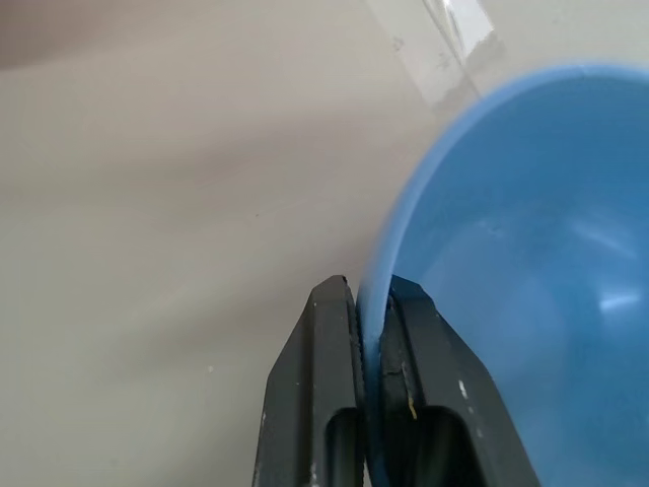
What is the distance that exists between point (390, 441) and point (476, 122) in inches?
2.37

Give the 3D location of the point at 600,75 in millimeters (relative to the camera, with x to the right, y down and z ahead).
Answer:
(58, -35, 81)

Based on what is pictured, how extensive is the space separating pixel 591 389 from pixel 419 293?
0.100m

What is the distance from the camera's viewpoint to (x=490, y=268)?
0.411 ft

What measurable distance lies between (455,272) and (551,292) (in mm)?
37

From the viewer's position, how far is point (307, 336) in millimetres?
69

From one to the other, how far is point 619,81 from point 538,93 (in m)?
0.020

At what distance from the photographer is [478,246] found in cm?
12.4

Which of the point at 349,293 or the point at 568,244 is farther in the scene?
the point at 568,244

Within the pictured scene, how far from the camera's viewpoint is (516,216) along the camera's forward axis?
0.127m

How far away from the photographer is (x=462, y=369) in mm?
63

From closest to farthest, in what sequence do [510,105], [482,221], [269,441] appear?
1. [269,441]
2. [510,105]
3. [482,221]

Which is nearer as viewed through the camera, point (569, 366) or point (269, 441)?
point (269, 441)

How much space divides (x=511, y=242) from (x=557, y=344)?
0.038 m

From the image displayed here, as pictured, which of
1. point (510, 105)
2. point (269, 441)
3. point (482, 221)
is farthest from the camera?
point (482, 221)

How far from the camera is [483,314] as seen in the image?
12.6cm

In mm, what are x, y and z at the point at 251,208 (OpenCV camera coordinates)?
(-24, -13, 145)

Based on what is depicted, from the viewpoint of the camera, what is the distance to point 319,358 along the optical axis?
6.4cm

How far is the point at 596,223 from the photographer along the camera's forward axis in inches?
5.21

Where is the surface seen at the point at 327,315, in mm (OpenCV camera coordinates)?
(1, 13, 71)

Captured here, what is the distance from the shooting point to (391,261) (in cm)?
7.5

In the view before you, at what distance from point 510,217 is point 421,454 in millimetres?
90

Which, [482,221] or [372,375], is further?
[482,221]
